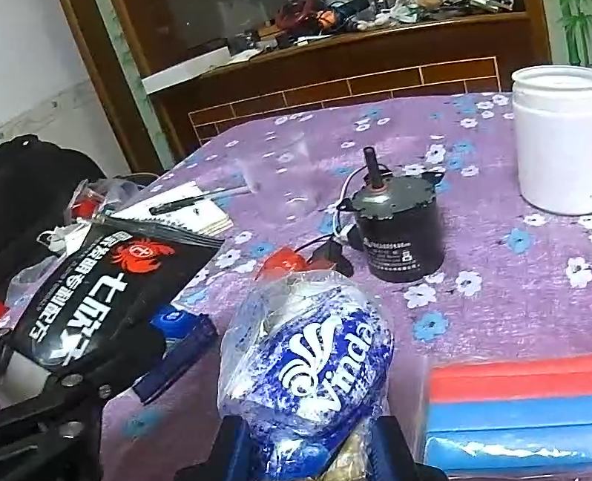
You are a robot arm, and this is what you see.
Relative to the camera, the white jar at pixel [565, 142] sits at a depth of 289 mm.
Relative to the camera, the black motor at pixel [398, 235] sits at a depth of 286 mm.
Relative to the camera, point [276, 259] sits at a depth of 304 mm.
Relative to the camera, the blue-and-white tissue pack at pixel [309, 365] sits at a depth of 109 mm.
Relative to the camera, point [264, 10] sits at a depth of 1389 mm.
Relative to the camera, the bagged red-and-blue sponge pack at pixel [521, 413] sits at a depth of 148 mm.
